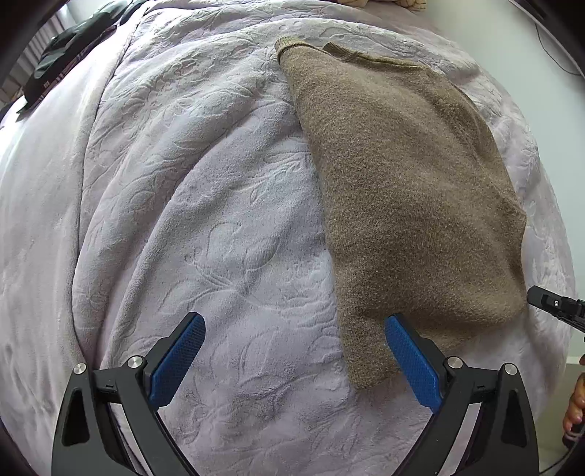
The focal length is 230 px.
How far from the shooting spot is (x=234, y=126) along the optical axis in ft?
0.553

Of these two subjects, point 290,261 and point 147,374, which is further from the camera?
point 290,261

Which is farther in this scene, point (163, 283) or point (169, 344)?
point (163, 283)

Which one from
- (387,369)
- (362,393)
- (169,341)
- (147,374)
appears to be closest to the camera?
(147,374)

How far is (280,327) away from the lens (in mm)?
155

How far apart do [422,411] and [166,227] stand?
0.273m

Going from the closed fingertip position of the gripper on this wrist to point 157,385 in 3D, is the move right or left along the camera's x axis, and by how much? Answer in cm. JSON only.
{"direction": "left", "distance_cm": 4.5}

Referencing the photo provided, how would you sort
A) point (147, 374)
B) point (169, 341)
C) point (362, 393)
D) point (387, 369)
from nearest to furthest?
point (147, 374) < point (169, 341) < point (387, 369) < point (362, 393)

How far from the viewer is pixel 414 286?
127 mm

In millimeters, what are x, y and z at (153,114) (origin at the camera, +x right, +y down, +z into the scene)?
(-143, -137, 166)

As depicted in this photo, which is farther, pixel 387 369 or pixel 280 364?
pixel 280 364

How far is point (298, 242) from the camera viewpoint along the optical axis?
16.4 centimetres

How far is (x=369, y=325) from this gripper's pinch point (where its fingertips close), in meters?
0.049

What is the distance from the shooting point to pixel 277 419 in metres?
0.140

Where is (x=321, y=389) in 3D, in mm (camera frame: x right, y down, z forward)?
(21, 106, 147)

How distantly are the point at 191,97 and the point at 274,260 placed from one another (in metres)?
0.174

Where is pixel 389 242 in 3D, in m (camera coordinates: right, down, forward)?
(0.057, -0.004, 0.127)

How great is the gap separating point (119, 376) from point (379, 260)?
140 mm

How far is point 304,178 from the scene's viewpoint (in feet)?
0.557

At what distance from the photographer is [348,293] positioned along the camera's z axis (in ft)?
0.444

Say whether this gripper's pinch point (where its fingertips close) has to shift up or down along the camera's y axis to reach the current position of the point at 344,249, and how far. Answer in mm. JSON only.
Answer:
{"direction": "up", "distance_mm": 35}

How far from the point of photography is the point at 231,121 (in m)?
0.168

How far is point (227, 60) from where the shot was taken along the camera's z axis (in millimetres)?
171

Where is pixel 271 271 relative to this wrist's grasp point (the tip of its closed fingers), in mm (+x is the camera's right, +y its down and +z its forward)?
(-16, -19, 30)

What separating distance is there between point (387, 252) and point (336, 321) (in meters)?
0.064

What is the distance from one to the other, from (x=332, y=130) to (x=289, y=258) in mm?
98

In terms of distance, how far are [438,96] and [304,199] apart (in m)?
0.183
